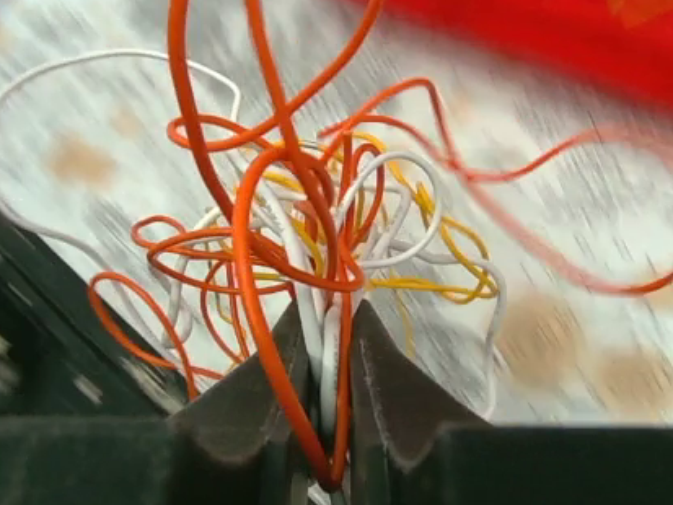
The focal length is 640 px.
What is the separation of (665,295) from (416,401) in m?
0.197

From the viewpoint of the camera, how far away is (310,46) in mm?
386

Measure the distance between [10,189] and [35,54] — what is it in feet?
0.445

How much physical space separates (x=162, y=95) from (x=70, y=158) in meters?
0.086

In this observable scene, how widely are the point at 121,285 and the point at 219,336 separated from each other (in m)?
0.092

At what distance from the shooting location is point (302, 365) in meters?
0.108

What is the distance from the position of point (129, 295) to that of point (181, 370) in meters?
0.067

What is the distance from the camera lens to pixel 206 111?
40.9 centimetres

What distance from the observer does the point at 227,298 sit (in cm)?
34.5

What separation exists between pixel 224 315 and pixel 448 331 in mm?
122

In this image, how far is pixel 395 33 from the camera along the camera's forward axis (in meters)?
0.359

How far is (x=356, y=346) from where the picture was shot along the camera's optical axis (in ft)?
0.370

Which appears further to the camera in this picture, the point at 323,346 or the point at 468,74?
the point at 468,74

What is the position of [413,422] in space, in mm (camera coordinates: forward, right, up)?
(79, 9, -21)

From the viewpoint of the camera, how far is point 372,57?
1.183ft

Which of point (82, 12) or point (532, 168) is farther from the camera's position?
point (82, 12)

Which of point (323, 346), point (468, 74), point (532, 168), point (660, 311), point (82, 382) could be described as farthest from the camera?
point (82, 382)

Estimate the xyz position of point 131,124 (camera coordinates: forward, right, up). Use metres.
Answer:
(0.441, -0.142, 0.089)

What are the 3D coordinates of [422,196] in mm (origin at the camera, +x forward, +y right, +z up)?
(294, 40, 26)

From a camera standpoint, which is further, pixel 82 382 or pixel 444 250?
pixel 82 382

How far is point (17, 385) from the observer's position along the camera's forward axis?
1.299ft

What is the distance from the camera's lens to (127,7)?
0.499 meters

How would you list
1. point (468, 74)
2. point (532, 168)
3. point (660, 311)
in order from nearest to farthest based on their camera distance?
point (660, 311)
point (532, 168)
point (468, 74)
